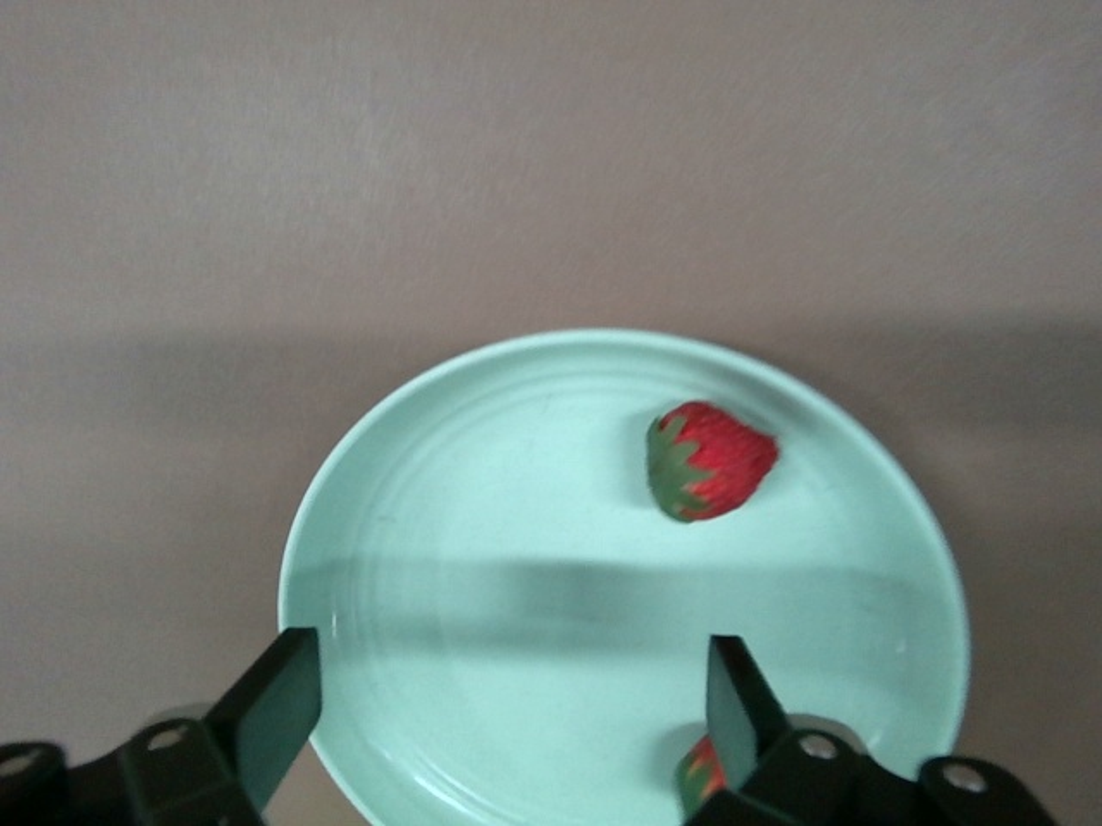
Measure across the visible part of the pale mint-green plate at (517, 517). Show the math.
Actual span ≈ 18.8 cm
Edge pixels: (281, 578), (958, 578)
Span in the image = 958 - 281 = 677 px
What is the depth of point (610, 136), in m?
0.180
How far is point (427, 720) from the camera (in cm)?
22.9
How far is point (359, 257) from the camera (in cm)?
19.9
